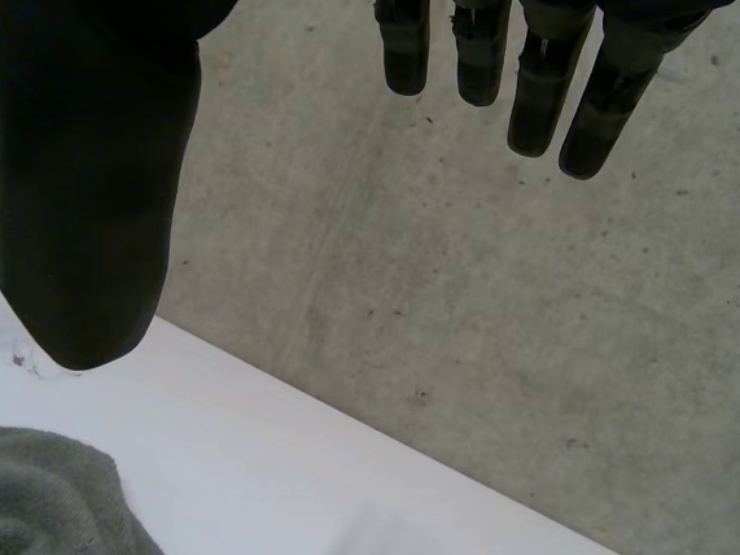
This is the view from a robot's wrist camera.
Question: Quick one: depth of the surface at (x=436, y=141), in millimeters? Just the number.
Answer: 682

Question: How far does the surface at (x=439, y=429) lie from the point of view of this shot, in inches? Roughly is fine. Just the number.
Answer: 28

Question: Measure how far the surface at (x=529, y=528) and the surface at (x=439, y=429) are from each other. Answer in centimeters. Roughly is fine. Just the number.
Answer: 16

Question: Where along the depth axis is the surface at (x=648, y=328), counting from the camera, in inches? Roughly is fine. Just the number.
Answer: 24

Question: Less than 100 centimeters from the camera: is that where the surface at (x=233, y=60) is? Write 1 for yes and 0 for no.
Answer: 1

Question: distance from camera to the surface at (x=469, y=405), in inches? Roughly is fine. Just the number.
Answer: 27

